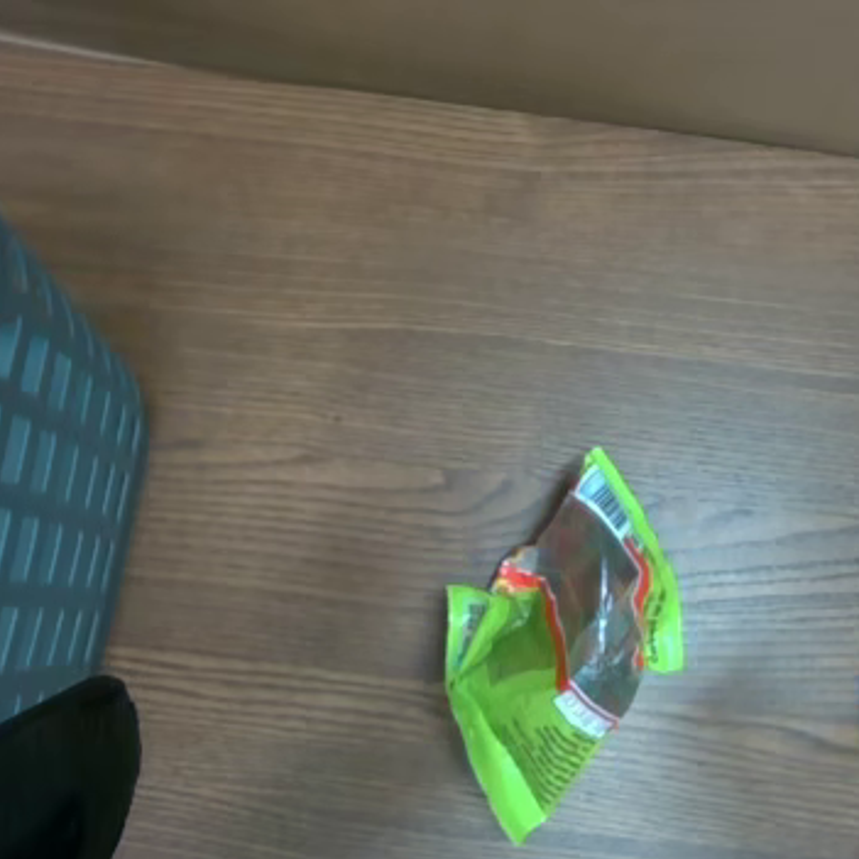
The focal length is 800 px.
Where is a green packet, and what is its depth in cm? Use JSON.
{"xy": [559, 637], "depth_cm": 40.4}
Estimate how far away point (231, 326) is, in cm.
49.8
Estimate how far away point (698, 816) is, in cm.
44.2
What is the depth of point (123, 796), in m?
0.09
